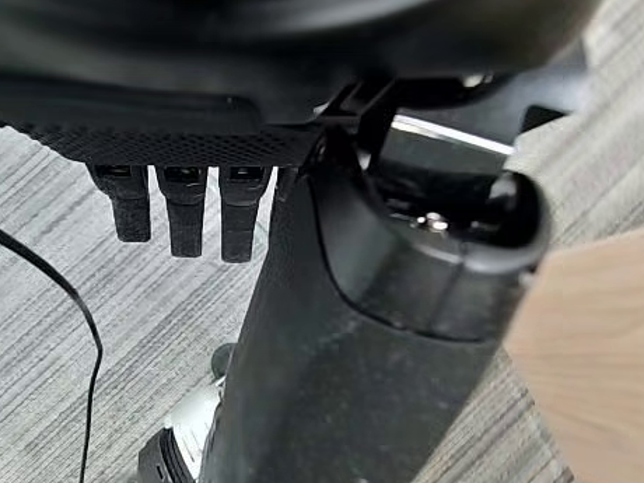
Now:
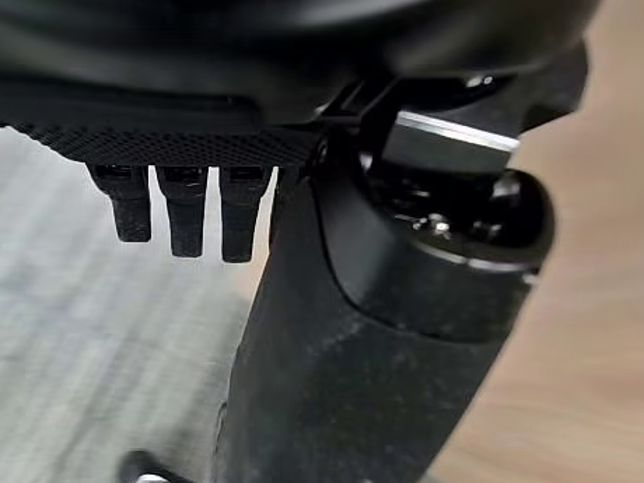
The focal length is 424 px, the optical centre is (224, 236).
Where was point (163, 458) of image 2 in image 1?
hidden
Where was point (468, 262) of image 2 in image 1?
on the gripper
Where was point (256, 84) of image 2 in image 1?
on the gripper
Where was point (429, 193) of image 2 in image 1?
on the gripper
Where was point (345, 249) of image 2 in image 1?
on the gripper
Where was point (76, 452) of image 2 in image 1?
hidden
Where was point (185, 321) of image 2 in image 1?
hidden
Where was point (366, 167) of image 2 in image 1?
on the gripper
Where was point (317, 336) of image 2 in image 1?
on the gripper
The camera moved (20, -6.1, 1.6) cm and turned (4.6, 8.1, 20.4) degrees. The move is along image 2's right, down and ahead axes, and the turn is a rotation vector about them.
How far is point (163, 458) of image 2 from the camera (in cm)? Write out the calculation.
In image 1: hidden, so can't triangulate
Estimated depth ≈ 53.6 cm
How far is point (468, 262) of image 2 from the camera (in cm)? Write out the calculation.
In image 1: it moves with the camera, so can't triangulate
Estimated depth ≈ 5.4 cm
